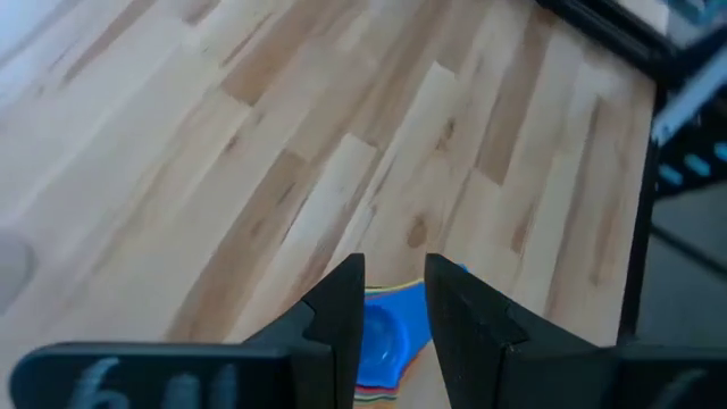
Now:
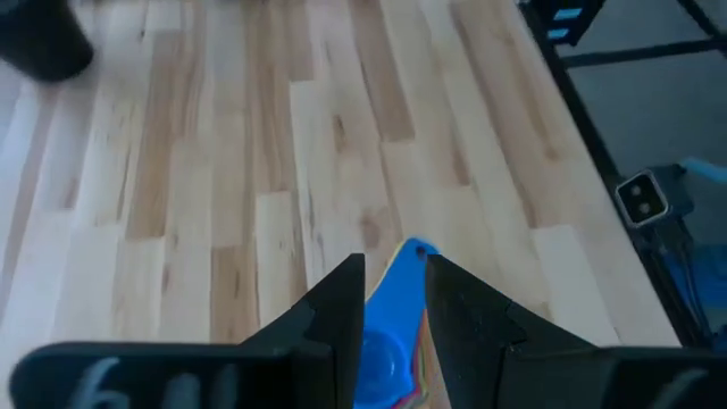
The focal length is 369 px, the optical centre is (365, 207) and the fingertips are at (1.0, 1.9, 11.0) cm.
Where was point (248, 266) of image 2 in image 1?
[303, 187]
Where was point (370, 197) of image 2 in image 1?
[436, 204]
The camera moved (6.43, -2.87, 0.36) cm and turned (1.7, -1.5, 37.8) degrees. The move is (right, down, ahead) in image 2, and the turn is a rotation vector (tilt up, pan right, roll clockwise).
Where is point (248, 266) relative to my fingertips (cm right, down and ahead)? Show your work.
Same point in image 1: (303, 187)
Lens distortion: small
With the camera's turn undone = (303, 187) rotated by (-1.7, 1.5, -37.8) degrees = (316, 236)
Parallax in x = 316 - 248 = 68 px
Pixels from centre = 316 - 365 = -49 px
Depth = (focal length * move right - pixels from centre * move ahead) / parallax = (369 * 6.43 - (-49) * 0.36) / 68 = (2372.67 - (-17.64)) / 68 = 2390.31 / 68 = 35.2 cm
Right of the camera = (x - centre x) * depth / focal length = (248 - 365) * 35.2 / 369 = -11.2 cm
Down from the camera = (y - centre y) * depth / focal length = (266 - 207) * 35.2 / 369 = 5.6 cm
Offset = (right, down, depth) - fingertips = (-11.2, 5.6, 35.2) - (1.0, 1.9, 11.0) = (-12.2, 3.7, 24.2) cm
Would closing now pinch that exact spot? no
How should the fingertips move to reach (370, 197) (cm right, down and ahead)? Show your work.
Same point in image 1: (436, 204)
Lens distortion: small
With the camera's turn undone = (436, 204) rotated by (-1.7, 1.5, -37.8) degrees = (432, 168)
Parallax in x = 432 - 370 = 62 px
Pixels from centre = 432 - 365 = 67 px
Depth = (focal length * move right - pixels from centre * move ahead) / parallax = (369 * 6.43 - 67 * 0.36) / 62 = (2372.67 - 24.12) / 62 = 2348.55 / 62 = 37.9 cm
Right of the camera = (x - centre x) * depth / focal length = (370 - 365) * 37.9 / 369 = 0.5 cm
Down from the camera = (y - centre y) * depth / focal length = (197 - 207) * 37.9 / 369 = -1.0 cm
Offset = (right, down, depth) - fingertips = (0.5, -1.0, 37.9) - (1.0, 1.9, 11.0) = (-0.5, -2.9, 26.9) cm
Would closing now pinch that exact spot? no
